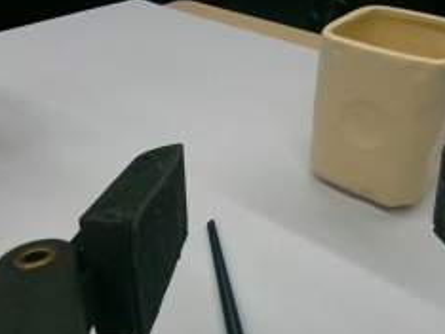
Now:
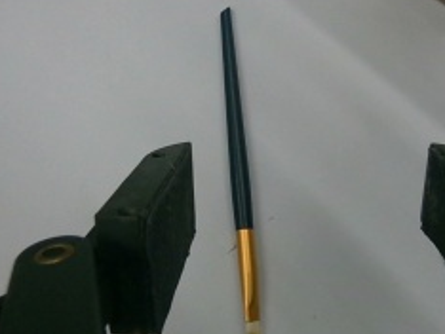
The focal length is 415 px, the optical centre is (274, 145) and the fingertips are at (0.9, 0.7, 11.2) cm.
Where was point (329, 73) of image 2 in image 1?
[297, 255]
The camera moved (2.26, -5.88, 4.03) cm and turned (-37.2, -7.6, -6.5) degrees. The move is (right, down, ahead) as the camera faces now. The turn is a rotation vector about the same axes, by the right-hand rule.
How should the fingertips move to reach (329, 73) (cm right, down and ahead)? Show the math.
In image 1: (297, 255)
Lens distortion: small
Without the rotation = (297, 255) rotated by (37.2, 7.6, 6.5) degrees = (360, -20)
Parallax in y = -20 - 73 = -93 px
Pixels from centre = -20 - 145 = -165 px
Depth = (focal length * move down - pixels from centre * move ahead) / parallax = (415 * (-5.88) - (-165) * 4.03) / (-93) = (-2440.2 - (-664.95)) / (-93) = -1775.25 / (-93) = 19.1 cm
Right of the camera = (x - centre x) * depth / focal length = (329 - 274) * 19.1 / 415 = 2.5 cm
Down from the camera = (y - centre y) * depth / focal length = (73 - 145) * 19.1 / 415 = -3.3 cm
From the fingertips = (right, down, depth) - fingertips = (2.5, -3.3, 19.1) - (0.9, 0.7, 11.2) = (1.6, -4.0, 7.9) cm
Between the fingers? no
